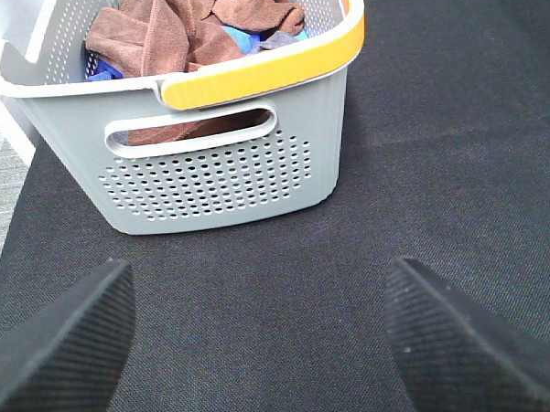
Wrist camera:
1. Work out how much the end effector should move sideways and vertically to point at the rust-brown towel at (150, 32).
About 9.3cm left and 4.5cm up.
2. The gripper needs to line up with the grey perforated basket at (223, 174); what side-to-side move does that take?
Should be 2.4cm left.
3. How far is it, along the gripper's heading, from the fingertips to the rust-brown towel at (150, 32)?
33.2cm from the fingertips.
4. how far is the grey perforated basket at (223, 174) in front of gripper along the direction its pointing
That'd be 23.9cm.
